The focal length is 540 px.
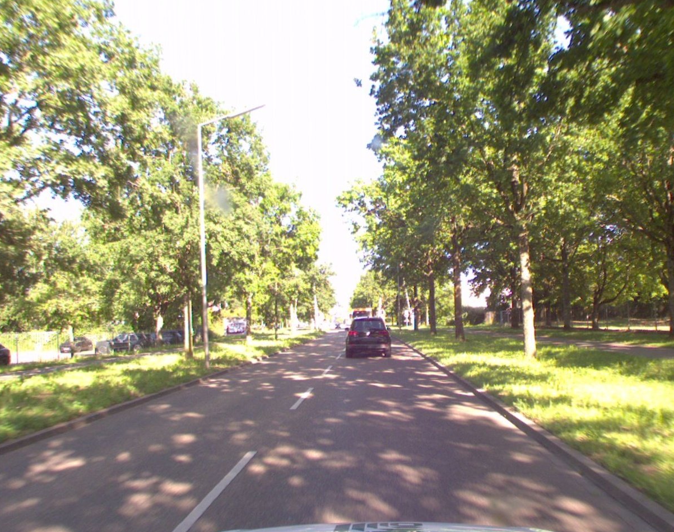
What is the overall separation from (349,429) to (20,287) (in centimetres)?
1601

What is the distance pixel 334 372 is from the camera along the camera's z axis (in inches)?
618

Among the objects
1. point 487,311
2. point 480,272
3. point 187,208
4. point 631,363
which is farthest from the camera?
point 487,311

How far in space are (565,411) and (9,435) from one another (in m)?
7.72

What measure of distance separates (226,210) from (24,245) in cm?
1100

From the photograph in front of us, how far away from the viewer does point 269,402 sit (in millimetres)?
10199

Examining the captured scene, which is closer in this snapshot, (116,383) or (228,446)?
(228,446)

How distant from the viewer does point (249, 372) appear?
17558mm

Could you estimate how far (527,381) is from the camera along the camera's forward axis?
1018 cm

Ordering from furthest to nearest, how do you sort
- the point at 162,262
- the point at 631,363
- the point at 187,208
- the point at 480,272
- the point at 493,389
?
the point at 480,272, the point at 162,262, the point at 187,208, the point at 631,363, the point at 493,389

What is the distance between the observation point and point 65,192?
12395 millimetres

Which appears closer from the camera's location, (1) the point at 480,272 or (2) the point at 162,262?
(2) the point at 162,262

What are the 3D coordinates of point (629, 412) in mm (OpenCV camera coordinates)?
(3715, 1832, 6526)

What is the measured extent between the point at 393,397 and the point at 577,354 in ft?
28.1

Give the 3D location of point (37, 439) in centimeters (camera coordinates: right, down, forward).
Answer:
(-440, 255, 814)

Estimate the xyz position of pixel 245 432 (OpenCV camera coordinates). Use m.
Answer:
(-1.24, 2.28, 7.42)

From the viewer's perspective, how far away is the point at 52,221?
1493cm

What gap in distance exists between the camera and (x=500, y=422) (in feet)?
24.7

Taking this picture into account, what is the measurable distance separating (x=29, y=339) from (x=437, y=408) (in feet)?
220

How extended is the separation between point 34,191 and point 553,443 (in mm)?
10948

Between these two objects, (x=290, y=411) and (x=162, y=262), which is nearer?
(x=290, y=411)

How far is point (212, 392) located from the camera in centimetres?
1274

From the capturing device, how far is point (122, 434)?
317 inches
